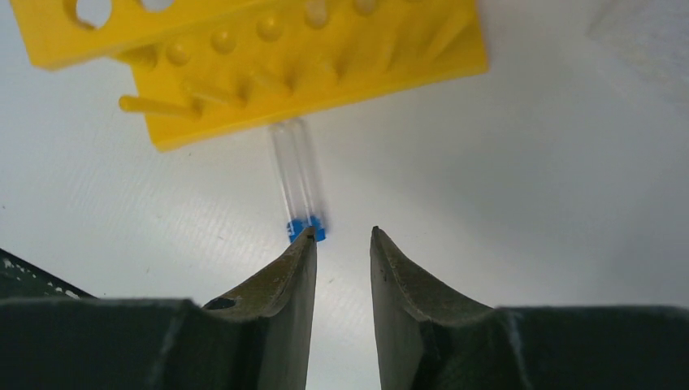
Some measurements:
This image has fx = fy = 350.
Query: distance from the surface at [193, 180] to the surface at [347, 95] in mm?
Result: 126 mm
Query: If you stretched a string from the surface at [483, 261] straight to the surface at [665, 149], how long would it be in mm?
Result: 141 mm
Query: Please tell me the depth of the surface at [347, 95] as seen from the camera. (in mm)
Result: 226 mm
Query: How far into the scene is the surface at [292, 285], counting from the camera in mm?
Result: 86 mm
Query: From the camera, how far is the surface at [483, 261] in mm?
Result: 248 mm
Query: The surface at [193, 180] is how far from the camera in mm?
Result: 252 mm
